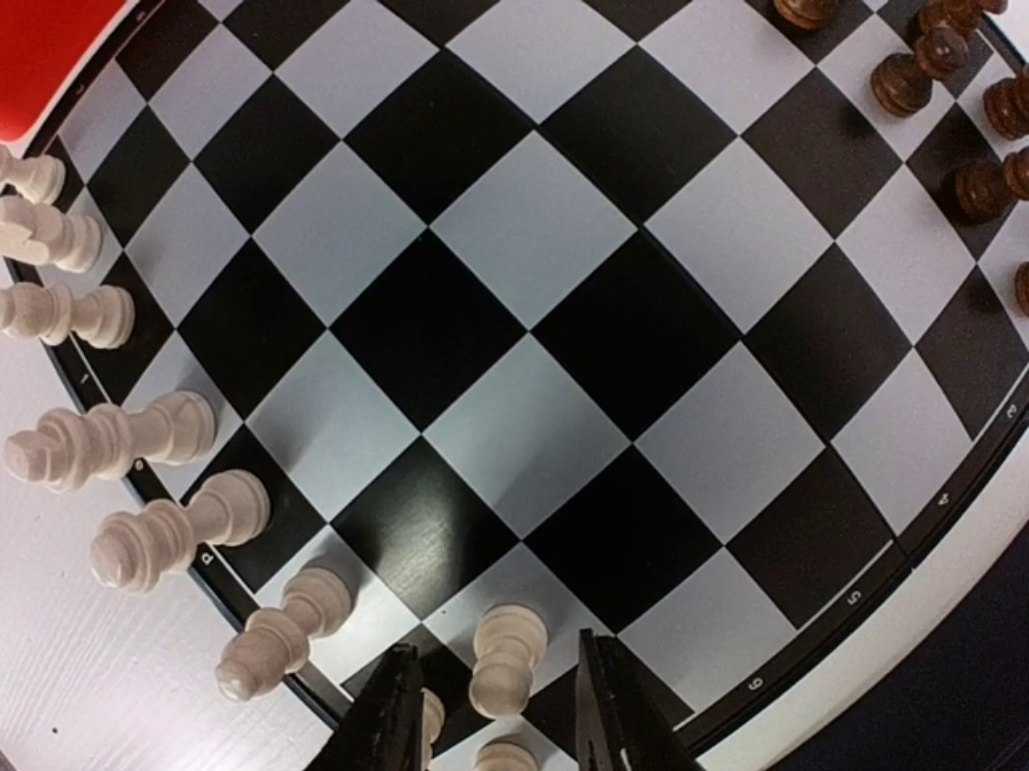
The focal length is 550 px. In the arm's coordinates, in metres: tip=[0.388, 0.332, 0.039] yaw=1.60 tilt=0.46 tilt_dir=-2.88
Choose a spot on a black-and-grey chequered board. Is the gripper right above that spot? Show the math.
Black-and-grey chequered board: at (531, 322)
Going straight down, the gripper lands at: (501, 657)
Error right in the image ~ 0.005 m
Error up in the image ~ 0.065 m
Image right, in the arm's axes = (cos(yaw), sin(yaw)) = (cos(1.60), sin(1.60)) = (-0.029, 1.000)
Image up, in the arm's axes = (-sin(yaw), cos(yaw)) = (-1.000, -0.029)
Move = error right * image right + error up * image up = 0.005 * (-0.029, 1.000) + 0.065 * (-1.000, -0.029) = (-0.065, 0.003) m
Target = tip + move = (0.388, 0.332) + (-0.065, 0.003) = (0.323, 0.335) m
Distance to move = sqrt((-0.065)**2 + 0.003**2) = 0.065 m
Lined up (within 0.02 m)? 0.065 >= 0.02, so no
